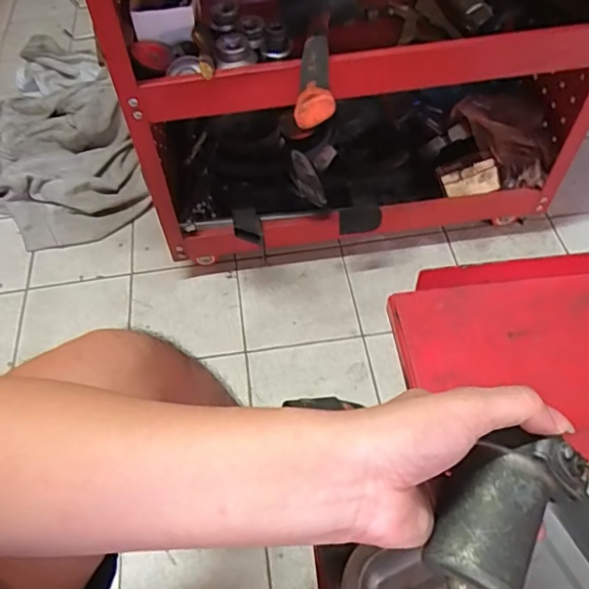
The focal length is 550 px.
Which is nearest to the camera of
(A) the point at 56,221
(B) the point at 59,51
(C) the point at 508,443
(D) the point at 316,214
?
(C) the point at 508,443

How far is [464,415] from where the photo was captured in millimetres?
268

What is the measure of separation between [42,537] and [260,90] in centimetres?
57.5

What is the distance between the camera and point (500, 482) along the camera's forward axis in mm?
291

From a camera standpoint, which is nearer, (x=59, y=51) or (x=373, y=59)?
(x=373, y=59)

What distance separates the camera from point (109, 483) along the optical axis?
0.837 feet

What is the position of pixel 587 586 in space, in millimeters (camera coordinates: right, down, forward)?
(216, 215, 414)

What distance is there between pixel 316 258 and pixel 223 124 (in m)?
0.31

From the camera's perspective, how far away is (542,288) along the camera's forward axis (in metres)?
0.58

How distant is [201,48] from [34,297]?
0.56 meters

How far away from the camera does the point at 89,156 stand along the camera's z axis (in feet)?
3.74

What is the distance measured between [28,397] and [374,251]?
820 mm

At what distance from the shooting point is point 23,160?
114.4cm

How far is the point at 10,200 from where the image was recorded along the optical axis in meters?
1.09

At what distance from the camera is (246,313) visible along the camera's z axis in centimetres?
95.6

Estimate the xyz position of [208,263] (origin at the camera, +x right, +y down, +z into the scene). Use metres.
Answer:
(-0.160, -0.058, 1.007)

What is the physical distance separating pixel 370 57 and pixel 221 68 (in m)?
0.19

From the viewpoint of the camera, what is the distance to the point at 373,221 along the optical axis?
35.50 inches

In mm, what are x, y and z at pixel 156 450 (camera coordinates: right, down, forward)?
(-66, 74, 260)

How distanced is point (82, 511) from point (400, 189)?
85.5cm

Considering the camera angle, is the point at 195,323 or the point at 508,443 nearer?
the point at 508,443

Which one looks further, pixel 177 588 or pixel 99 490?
pixel 177 588

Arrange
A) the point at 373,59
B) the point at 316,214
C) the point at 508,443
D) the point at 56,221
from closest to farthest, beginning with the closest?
the point at 508,443 → the point at 373,59 → the point at 316,214 → the point at 56,221
